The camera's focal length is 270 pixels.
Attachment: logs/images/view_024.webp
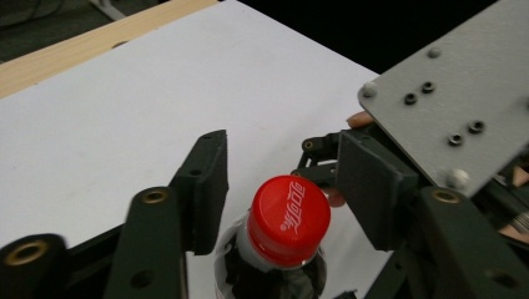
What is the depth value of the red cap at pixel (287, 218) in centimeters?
~10.3 centimetres
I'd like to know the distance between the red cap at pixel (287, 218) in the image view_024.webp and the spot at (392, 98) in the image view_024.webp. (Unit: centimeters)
~6.3 centimetres
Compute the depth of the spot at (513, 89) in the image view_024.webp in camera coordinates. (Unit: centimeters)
~9.4 centimetres
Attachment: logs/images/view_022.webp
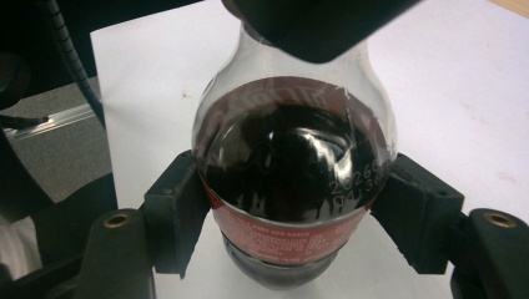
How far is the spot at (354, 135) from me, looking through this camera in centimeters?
~7.0 centimetres
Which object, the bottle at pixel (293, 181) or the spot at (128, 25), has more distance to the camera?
the spot at (128, 25)
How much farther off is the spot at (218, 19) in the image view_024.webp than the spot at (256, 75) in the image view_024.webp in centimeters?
~7.9 centimetres
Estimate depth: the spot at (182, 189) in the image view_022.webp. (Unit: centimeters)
~7.5 centimetres
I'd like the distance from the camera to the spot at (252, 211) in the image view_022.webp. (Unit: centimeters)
~7.2 centimetres
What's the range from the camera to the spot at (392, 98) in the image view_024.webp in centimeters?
~10.8 centimetres
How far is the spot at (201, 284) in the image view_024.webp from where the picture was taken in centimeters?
~24.7 centimetres
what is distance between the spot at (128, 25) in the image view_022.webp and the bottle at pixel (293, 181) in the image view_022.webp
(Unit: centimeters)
~40.7 centimetres
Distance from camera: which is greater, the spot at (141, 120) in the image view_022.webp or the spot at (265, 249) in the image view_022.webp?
the spot at (141, 120) in the image view_022.webp
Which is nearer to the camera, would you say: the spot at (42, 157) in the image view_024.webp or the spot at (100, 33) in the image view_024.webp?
the spot at (42, 157) in the image view_024.webp
